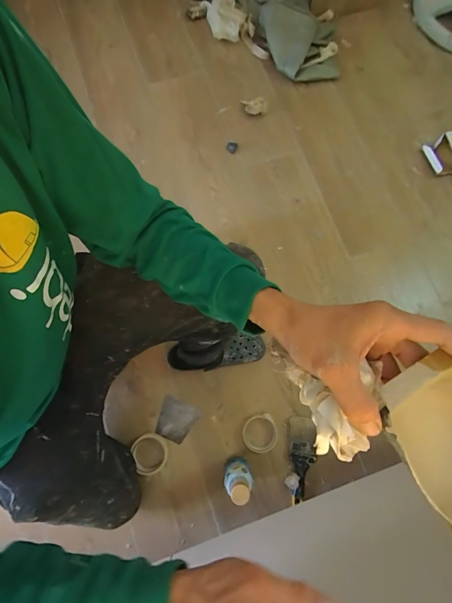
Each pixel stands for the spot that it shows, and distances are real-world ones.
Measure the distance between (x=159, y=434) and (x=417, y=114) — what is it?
4.047 feet

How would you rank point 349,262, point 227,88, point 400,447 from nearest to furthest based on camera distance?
point 400,447 → point 349,262 → point 227,88

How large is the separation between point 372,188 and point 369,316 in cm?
83.7

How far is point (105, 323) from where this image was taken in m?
0.442

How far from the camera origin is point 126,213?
1.060 feet

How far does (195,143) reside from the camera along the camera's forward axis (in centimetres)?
94.7

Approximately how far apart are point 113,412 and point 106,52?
49.20 inches

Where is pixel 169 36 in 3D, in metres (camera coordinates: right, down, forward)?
(-0.200, -0.930, 1.042)

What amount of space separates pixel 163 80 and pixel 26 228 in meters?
0.976

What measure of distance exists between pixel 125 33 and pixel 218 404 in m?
1.321

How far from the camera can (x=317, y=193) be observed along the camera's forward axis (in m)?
0.899

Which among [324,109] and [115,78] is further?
[115,78]

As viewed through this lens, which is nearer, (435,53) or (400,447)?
(400,447)

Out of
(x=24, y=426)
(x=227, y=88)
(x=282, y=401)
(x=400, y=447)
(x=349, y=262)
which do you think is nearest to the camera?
(x=400, y=447)

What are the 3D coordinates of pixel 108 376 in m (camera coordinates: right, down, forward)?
(-0.194, 0.123, 0.490)

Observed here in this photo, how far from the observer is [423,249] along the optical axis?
89.6cm

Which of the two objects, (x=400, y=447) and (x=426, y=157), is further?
(x=426, y=157)

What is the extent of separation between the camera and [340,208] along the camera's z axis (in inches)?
37.47

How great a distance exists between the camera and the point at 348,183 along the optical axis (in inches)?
36.14

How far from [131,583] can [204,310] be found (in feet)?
0.841

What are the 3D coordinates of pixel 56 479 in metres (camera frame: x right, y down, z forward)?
(-0.299, 0.314, 0.525)

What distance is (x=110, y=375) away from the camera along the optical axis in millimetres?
490

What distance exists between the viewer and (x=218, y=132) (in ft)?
3.112
